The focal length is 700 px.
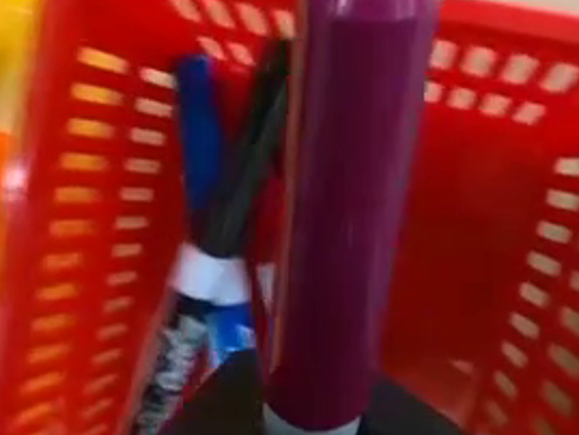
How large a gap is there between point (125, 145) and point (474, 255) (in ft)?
0.28

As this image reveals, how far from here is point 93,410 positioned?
0.17 metres

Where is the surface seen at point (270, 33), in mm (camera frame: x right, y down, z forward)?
(-4, -34, 133)

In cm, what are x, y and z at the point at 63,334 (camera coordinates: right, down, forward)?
(-5.0, 2.6, 15.0)

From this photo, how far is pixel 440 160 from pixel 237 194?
0.05m

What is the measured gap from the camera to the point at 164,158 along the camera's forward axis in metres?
0.17

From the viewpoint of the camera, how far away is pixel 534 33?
0.366 feet

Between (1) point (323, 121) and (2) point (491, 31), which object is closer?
(1) point (323, 121)

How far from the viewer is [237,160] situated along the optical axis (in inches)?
5.56

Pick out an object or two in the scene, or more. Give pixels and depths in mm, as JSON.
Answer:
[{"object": "pale barrel", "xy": [336, 212], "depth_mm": 62}]

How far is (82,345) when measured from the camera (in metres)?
0.16

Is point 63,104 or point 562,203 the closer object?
point 63,104

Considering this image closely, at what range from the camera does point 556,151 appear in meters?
0.15

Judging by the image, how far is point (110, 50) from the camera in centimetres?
13.9

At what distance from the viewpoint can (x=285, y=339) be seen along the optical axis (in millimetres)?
71

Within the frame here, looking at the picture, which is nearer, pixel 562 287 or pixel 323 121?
pixel 323 121

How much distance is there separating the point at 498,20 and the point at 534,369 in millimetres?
72

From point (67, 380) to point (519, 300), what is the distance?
105 mm
